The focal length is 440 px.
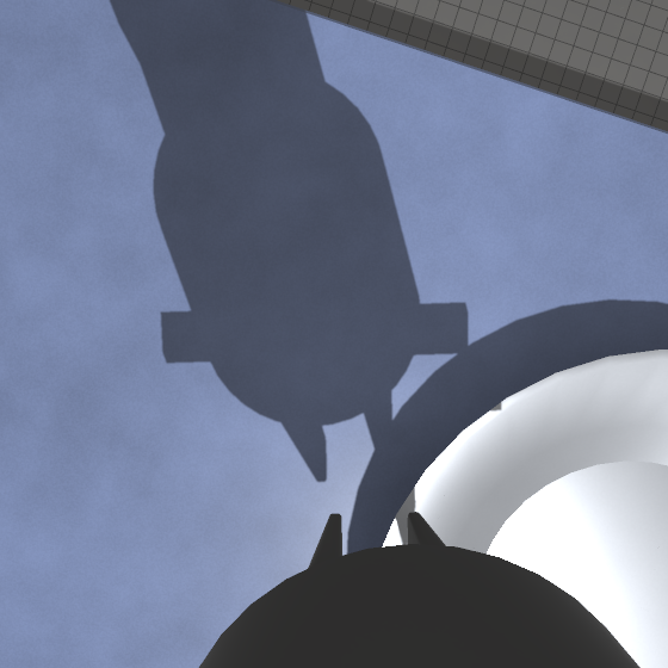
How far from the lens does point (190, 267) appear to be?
0.152 meters

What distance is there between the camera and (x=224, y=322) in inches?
6.02

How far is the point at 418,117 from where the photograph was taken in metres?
0.148

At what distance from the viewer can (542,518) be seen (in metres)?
0.154

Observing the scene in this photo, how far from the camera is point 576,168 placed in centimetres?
15.0

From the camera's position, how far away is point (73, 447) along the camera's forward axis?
15.6 centimetres

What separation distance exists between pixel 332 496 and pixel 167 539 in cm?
6.2

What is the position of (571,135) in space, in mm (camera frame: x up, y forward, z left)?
(68, 149, -81)

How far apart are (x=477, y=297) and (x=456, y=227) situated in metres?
0.026

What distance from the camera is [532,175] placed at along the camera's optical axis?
0.492 ft

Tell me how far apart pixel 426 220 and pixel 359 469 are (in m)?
0.091

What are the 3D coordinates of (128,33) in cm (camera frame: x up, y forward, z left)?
(10.1, 14.6, 6.9)

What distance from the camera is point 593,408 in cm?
14.0

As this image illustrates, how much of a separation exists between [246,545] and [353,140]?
0.149m
